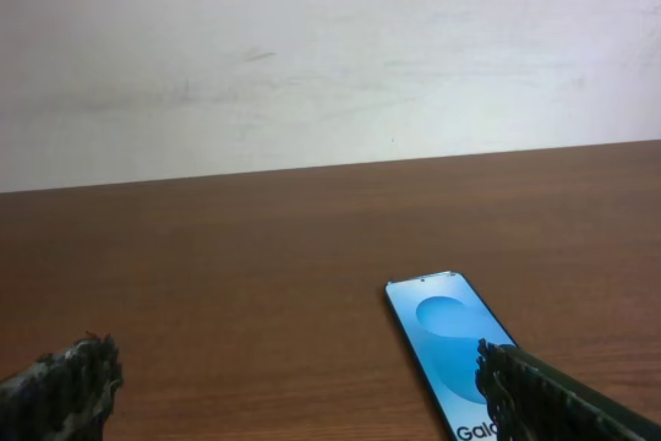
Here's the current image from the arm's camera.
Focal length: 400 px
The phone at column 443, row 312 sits 259 mm from the gripper's fingertips.
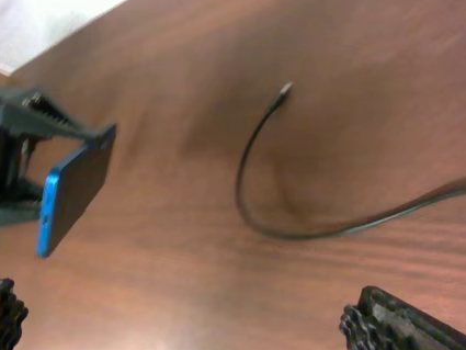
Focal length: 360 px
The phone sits 217 mm from the gripper's fingertips.
